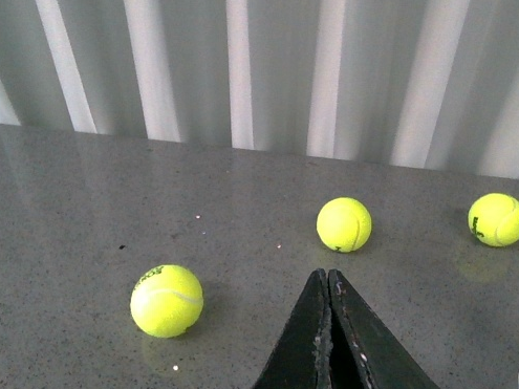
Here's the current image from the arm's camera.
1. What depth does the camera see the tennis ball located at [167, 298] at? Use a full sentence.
The camera sees the tennis ball located at [167, 298] at a depth of 37.7 cm.
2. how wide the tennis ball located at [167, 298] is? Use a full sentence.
A grasp on the tennis ball located at [167, 298] requires a jaw opening of about 6.5 cm.
